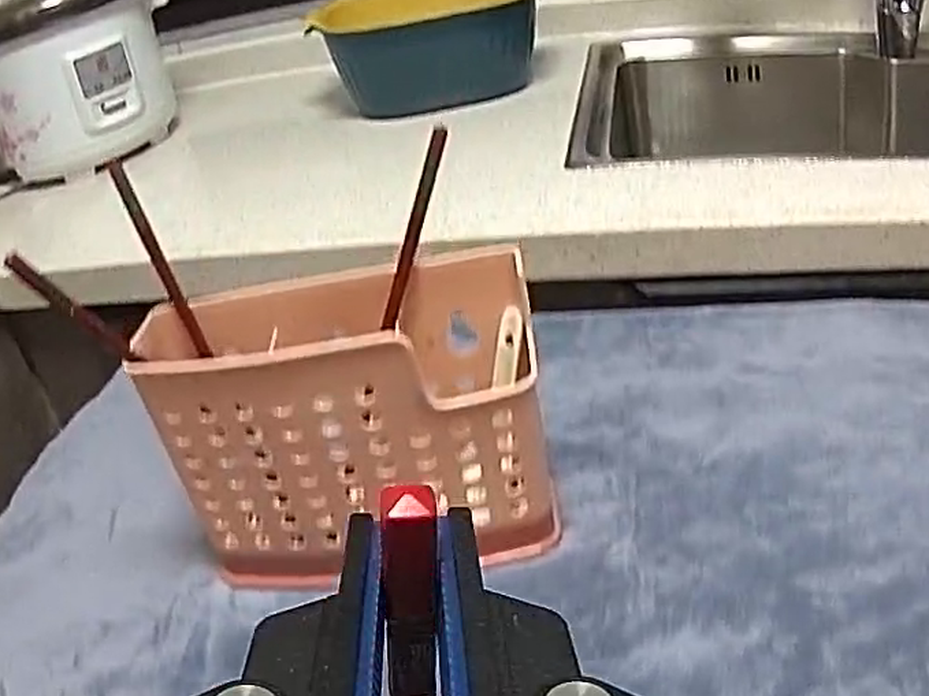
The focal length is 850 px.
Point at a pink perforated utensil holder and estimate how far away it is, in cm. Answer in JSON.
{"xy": [282, 435], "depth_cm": 38.5}
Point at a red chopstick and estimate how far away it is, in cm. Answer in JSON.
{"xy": [396, 274], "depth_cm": 40.0}
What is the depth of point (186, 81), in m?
1.258
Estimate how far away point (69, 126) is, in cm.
93.5
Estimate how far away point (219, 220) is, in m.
0.765
